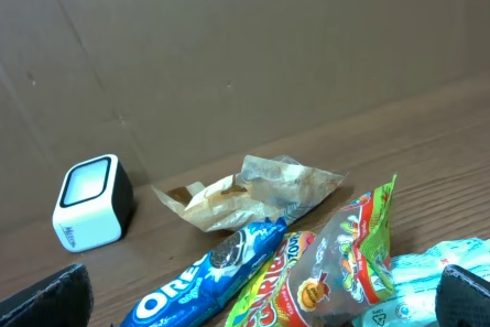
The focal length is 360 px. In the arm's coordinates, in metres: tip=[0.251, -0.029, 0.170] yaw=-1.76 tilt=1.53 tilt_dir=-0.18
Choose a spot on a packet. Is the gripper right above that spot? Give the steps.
Packet: pixel (320, 284)
Going straight down, the gripper lands: below the image
Offset right in the image ≈ 0.003 m
Offset up in the image ≈ 0.112 m
Image right, in the arm's axes = (cos(yaw), sin(yaw)) = (cos(-1.76), sin(-1.76)) = (-0.188, -0.982)
Image up, in the arm's axes = (-sin(yaw), cos(yaw)) = (0.982, -0.188)
Move = offset right · image right + offset up · image up = 0.003 · (-0.188, -0.982) + 0.112 · (0.982, -0.188) = (0.109, -0.024) m
Target = tip + move = (0.251, -0.029) + (0.109, -0.024) = (0.360, -0.053) m
Length of the move = √(0.109² + (-0.024)²) = 0.112 m
Lined up (within 0.02 m)? 0.112 ≥ 0.02, so no
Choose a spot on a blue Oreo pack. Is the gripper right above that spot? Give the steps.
Blue Oreo pack: pixel (175, 308)
Going straight down, the gripper lands: below the image
Offset right in the image ≈ -0.129 m
Offset up in the image ≈ 0.146 m
Image right, in the arm's axes = (cos(yaw), sin(yaw)) = (cos(-1.76), sin(-1.76)) = (-0.188, -0.982)
Image up, in the arm's axes = (-sin(yaw), cos(yaw)) = (0.982, -0.188)
Move = offset right · image right + offset up · image up = -0.129 · (-0.188, -0.982) + 0.146 · (0.982, -0.188) = (0.168, 0.099) m
Target = tip + move = (0.251, -0.029) + (0.168, 0.099) = (0.419, 0.070) m
Length of the move = √(0.168² + 0.099²) = 0.195 m
Lined up (within 0.02 m)? 0.195 ≥ 0.02, so no
